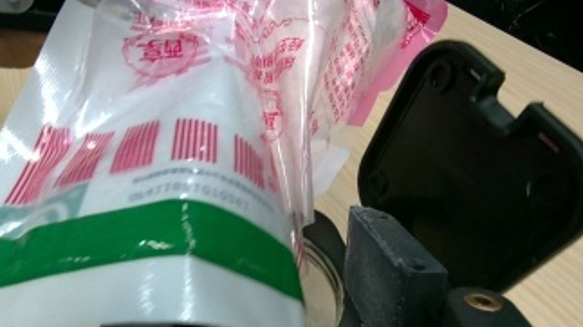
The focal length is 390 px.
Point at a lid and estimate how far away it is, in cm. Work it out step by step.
Location: (481, 177)
Edges: (391, 104), (561, 250)
Size in pixels = √((561 - 391)² + (250 - 104)²) = 224 px
Physical size ≈ 7.0 cm
Distance = focal length × physical size / size in pixels = 390 × 7.0 / 224 = 12.2 cm
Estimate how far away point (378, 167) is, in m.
0.15
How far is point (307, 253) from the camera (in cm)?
16.2
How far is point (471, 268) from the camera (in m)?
0.12
